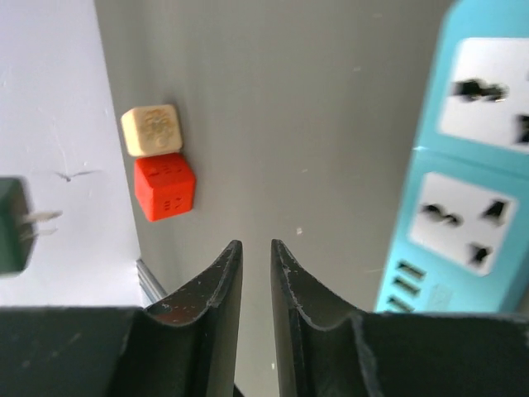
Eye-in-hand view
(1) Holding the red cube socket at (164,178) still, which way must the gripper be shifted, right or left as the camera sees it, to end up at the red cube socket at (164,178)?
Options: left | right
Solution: left
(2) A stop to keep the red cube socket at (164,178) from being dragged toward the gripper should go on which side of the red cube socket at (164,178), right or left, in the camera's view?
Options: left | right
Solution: right
